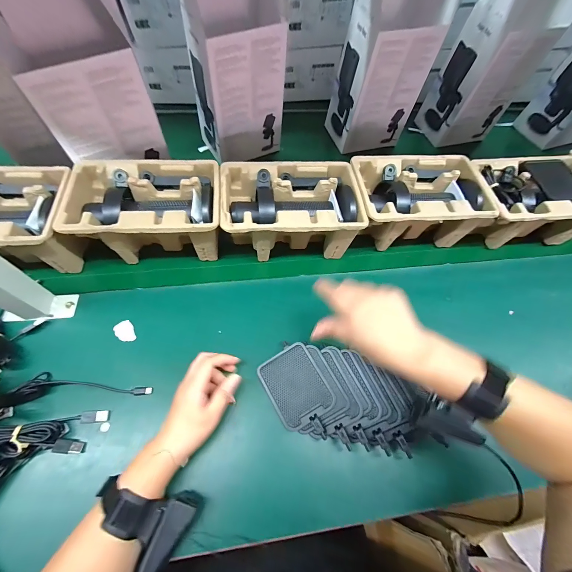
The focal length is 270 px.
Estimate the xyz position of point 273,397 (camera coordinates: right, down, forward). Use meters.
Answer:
(-0.019, 0.159, 0.385)

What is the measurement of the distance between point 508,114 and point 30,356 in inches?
49.37

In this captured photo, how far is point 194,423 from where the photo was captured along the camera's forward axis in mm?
310

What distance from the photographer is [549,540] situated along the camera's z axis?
0.247 metres

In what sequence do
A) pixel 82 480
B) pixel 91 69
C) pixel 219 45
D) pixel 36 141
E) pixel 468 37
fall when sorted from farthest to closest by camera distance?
pixel 468 37 → pixel 36 141 → pixel 219 45 → pixel 91 69 → pixel 82 480

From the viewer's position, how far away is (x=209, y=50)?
0.426m

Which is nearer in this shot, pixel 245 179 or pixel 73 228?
pixel 73 228

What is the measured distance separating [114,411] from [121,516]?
0.430ft

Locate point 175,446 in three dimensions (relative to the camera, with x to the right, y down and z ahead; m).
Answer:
(-0.123, 0.178, 0.296)

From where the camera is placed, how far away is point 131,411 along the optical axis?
1.183ft

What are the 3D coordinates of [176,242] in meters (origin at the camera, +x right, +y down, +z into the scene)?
(-0.193, -0.075, 0.476)

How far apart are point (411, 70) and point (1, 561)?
95.1 centimetres

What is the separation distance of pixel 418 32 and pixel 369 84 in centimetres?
10.2

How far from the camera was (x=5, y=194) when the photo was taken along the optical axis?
420mm

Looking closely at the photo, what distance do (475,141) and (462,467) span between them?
2.577ft

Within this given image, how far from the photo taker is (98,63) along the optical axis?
362 mm

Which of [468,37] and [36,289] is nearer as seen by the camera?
[36,289]

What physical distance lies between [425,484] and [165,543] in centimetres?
33.0

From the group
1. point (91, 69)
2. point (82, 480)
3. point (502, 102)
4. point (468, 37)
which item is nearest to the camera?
point (82, 480)

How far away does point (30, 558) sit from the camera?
283 millimetres

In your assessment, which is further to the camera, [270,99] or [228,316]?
[270,99]

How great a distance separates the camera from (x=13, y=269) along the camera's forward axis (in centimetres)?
35.2

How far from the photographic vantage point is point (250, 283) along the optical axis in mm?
482
